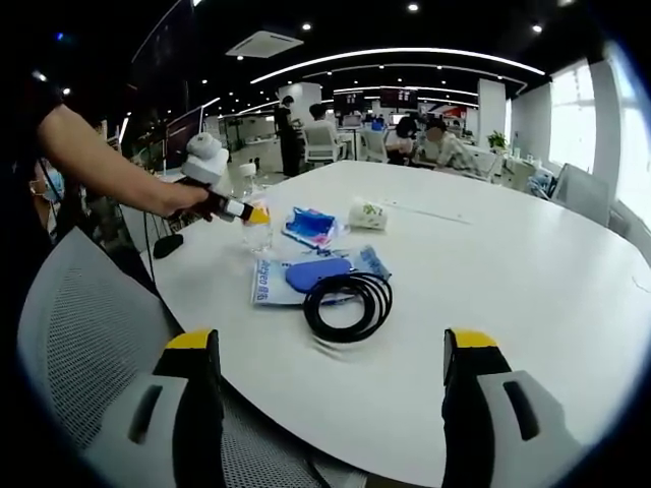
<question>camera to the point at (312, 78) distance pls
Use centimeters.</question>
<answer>497.2cm</answer>
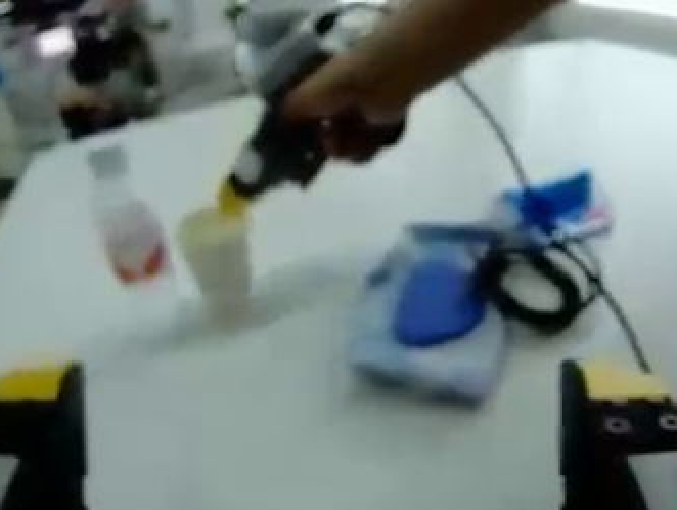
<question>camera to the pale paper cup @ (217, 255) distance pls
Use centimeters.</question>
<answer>36.0cm</answer>
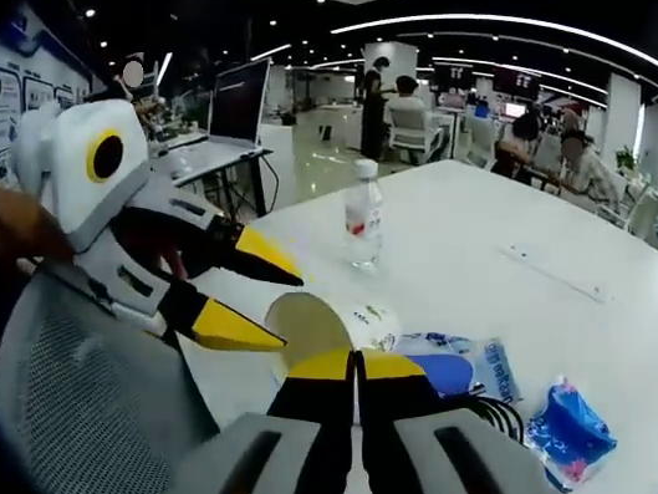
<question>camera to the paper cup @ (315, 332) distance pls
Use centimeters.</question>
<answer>14.4cm</answer>
